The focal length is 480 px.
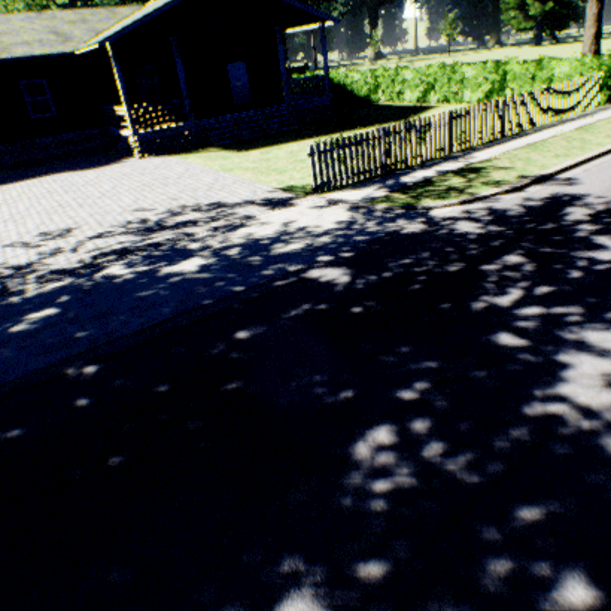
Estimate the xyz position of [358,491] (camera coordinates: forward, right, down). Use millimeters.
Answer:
(4110, 444, 1511)

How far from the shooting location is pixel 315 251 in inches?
338

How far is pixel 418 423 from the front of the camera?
4.65 meters

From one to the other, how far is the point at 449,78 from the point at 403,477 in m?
24.0

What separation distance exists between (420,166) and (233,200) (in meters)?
5.21

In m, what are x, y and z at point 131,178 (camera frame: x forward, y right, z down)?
(16.47, -6.04, -4.49)

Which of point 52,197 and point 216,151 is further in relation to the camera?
point 216,151

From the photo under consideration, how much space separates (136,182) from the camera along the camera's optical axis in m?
15.7

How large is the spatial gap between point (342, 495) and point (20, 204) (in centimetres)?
1493

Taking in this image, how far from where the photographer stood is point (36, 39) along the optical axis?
20692mm

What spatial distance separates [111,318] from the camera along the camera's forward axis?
727 cm

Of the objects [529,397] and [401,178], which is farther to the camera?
[401,178]

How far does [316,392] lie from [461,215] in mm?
5712

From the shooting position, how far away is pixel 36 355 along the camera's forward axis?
6.65 meters

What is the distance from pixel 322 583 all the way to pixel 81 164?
2093cm

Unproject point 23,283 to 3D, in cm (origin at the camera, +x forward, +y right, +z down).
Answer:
(909, -526, -44)

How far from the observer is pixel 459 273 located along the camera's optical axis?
7151mm

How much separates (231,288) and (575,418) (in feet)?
16.7

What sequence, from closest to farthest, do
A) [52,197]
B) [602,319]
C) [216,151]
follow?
1. [602,319]
2. [52,197]
3. [216,151]

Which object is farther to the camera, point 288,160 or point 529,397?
point 288,160

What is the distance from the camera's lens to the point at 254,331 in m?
6.49

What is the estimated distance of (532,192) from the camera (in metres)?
10.0

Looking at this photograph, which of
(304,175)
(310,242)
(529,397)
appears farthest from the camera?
(304,175)
